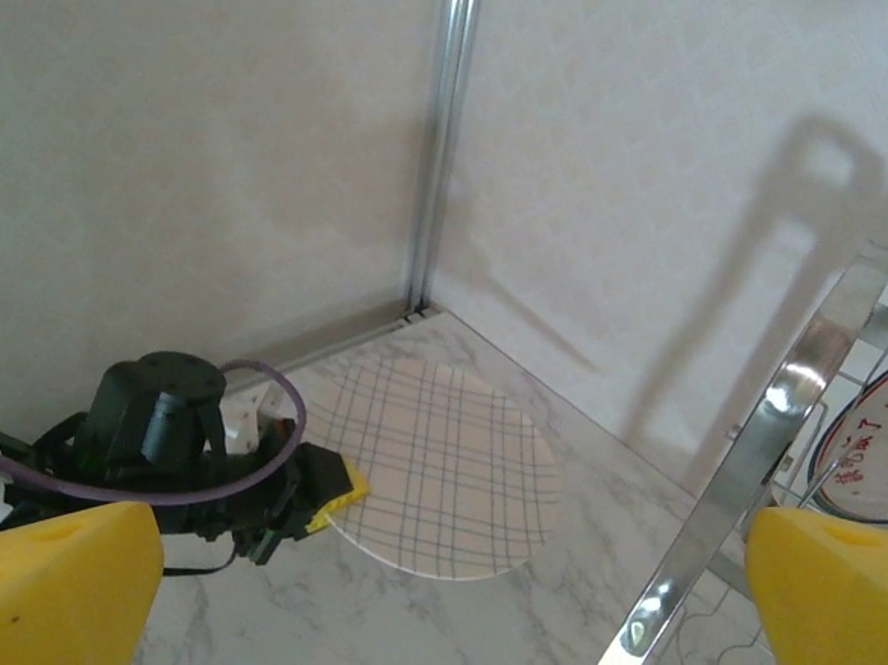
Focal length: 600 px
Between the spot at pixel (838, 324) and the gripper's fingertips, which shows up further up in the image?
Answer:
The spot at pixel (838, 324).
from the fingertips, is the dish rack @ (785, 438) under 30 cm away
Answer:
Yes.
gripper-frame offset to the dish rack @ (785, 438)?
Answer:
Right 14.9 cm, then down 9.4 cm, then forward 15.0 cm.
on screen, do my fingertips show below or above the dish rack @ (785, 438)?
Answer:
Below.
